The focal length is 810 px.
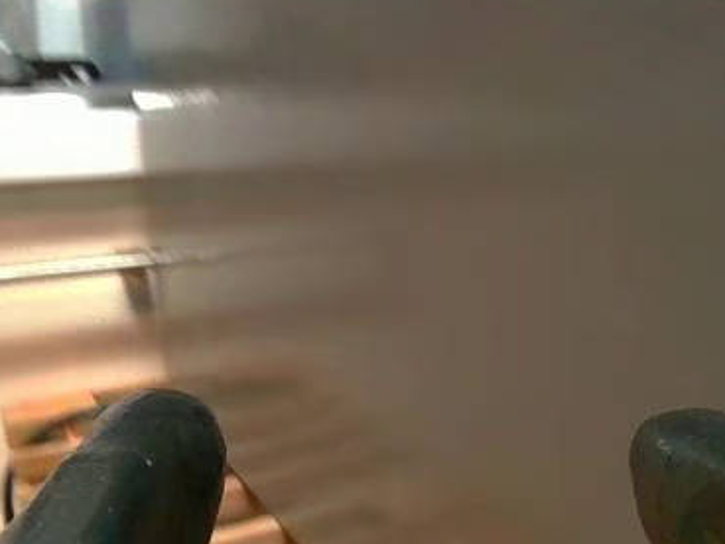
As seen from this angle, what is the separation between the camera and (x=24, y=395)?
1.521 ft

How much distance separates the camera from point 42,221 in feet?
1.491

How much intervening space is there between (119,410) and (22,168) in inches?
15.41

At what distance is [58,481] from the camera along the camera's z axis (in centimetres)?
7.1

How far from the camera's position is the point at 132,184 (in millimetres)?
469

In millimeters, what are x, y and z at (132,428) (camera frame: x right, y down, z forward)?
(-24, 16, 81)

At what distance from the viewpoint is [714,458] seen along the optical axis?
8.0 cm

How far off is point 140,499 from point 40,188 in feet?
1.373

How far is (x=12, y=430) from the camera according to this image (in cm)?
44.4

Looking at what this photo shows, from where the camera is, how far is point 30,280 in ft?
1.503

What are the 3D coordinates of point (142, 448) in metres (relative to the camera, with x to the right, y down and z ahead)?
(-0.022, 0.017, 0.078)

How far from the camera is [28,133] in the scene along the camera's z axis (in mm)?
436

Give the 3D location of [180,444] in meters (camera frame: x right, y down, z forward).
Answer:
(-0.019, 0.018, 0.084)

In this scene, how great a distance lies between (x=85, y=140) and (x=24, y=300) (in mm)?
98

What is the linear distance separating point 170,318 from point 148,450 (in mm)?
367

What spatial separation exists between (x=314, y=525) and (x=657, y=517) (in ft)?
0.730

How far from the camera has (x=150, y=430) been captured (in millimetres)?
82
